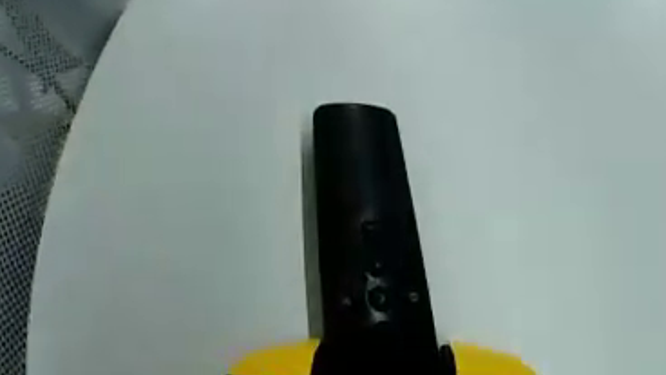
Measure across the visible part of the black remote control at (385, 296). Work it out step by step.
Actual size ≈ 3.3 cm
Opposite edges: (323, 306), (427, 290)
Size in the image = √((427 − 323)² + (306 − 290)²) = 105 px
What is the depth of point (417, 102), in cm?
18.7
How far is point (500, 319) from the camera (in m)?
0.13
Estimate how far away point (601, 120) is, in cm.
18.7
